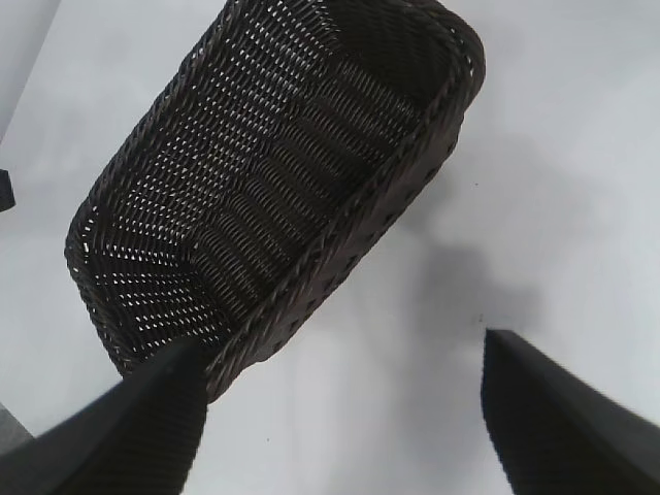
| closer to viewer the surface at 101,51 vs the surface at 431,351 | the surface at 431,351 |
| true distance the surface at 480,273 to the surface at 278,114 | 19.6 cm |
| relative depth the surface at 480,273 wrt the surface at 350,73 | -7.4 cm |
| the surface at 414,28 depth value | 30.6 cm |
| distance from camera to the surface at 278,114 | 41.3 cm |
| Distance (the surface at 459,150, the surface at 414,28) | 9.4 cm |
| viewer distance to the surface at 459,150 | 36.6 cm |
